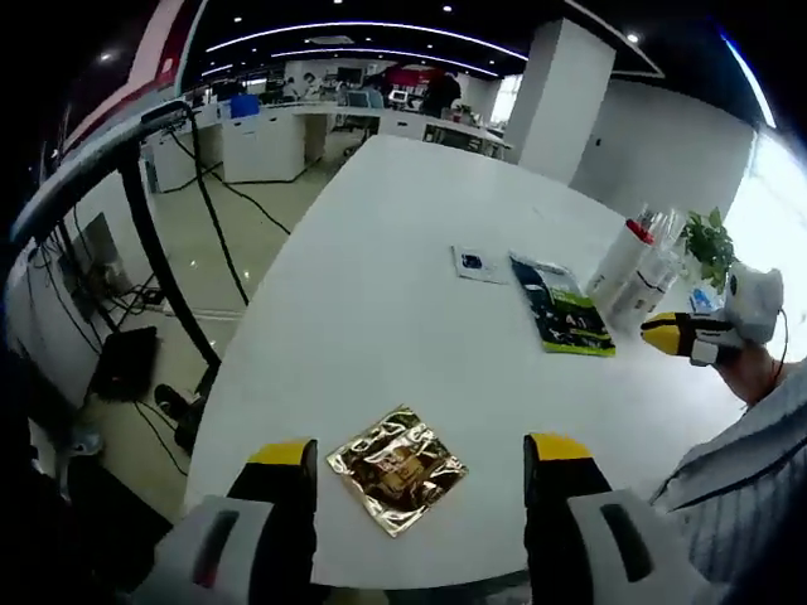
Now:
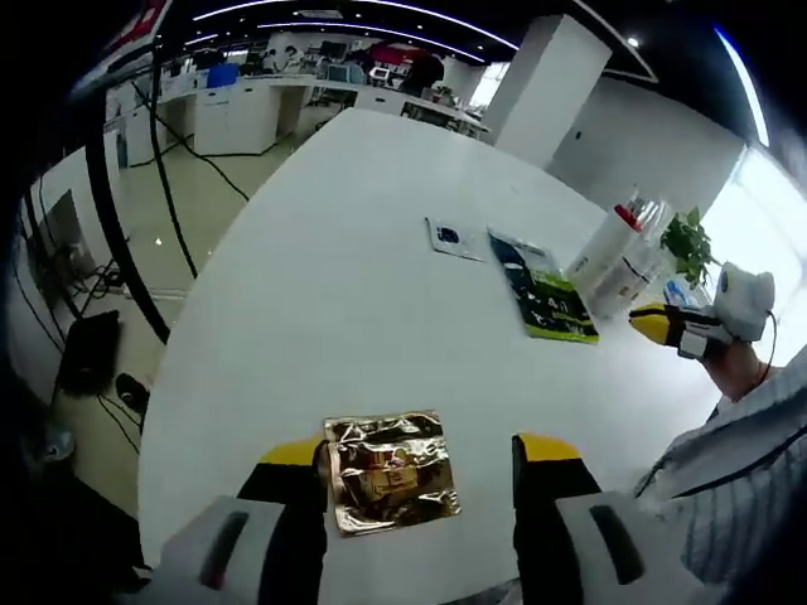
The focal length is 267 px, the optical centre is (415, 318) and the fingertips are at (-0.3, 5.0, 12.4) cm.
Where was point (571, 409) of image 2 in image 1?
[586, 418]
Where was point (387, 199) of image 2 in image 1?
[415, 229]
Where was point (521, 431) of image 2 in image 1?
[533, 432]
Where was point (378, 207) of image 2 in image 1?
[407, 237]
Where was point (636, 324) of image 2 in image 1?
[647, 337]
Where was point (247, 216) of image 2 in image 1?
[288, 250]
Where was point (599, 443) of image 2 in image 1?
[614, 451]
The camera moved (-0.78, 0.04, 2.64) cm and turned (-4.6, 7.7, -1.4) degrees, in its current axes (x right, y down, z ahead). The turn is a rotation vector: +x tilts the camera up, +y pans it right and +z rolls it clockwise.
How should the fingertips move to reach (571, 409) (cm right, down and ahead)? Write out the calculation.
Match in image 1: (586, 418)
Lens distortion: too large to triangulate
Estimated depth ≈ 17.6 cm
Right of the camera ≈ 12.4 cm
Down from the camera ≈ 7.1 cm
From the fingertips = (right, down, depth) - fingertips = (12.4, 7.1, 17.6) - (-0.3, 5.0, 12.4) = (12.7, 2.1, 5.2) cm
Would the fingertips close on that exact spot? no
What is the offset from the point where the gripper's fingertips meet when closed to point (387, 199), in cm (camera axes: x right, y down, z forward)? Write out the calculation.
Match in image 1: (415, 229)
Lens distortion: small
Without the rotation = (415, 229) rotated by (4.6, -7.7, 1.4) degrees = (381, 203)
Shift in x = 381 - 387 = -6 px, too small to triangulate
Estimated depth ≈ 28.3 cm
Right of the camera ≈ -3.1 cm
Down from the camera ≈ -13.6 cm
From the fingertips = (right, down, depth) - fingertips = (-3.1, -13.6, 28.3) - (-0.3, 5.0, 12.4) = (-2.8, -18.6, 15.9) cm
Would the fingertips close on that exact spot? no
